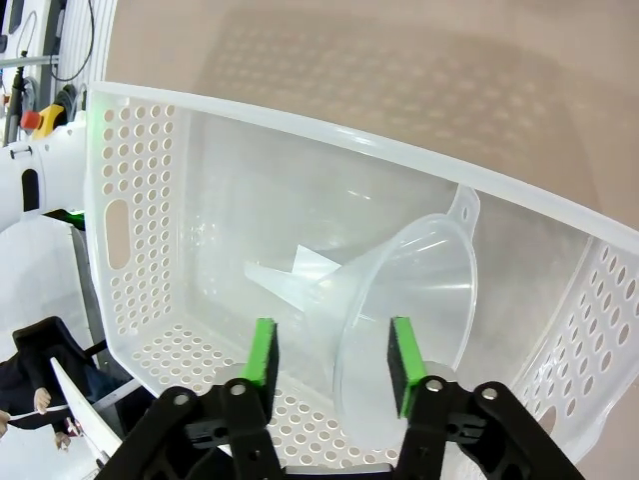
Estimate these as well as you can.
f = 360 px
**Question:** Check: the spot at (579, 148) nearer than 30 centimeters to camera? Yes or no?
**Answer:** Yes.

**Question:** The spot at (47, 97) — depth? Use cm. Just the number.
**Answer:** 59.4

**Question:** hey which is further back, the spot at (331, 114) or the spot at (173, 294)
**Answer:** spot at (173, 294)

**Question:** Of the spot at (537, 113) and the spot at (198, 70), which is a longer way from the camera?
**Answer:** spot at (198, 70)

**Question:** How far back from the lens is the spot at (493, 49)? Use cm. Just the number.
**Answer:** 13.5

**Question:** Distance between the spot at (579, 148) and the spot at (198, 70) please
Use cm. Just the number.
**Answer:** 23.6

